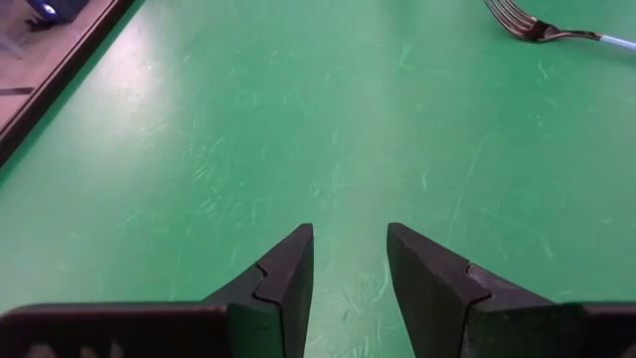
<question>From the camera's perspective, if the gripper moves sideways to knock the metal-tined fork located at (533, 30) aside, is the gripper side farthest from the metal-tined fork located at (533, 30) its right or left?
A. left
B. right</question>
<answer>A</answer>
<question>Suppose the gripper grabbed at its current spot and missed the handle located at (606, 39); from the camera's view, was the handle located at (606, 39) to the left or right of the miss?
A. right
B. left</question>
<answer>A</answer>
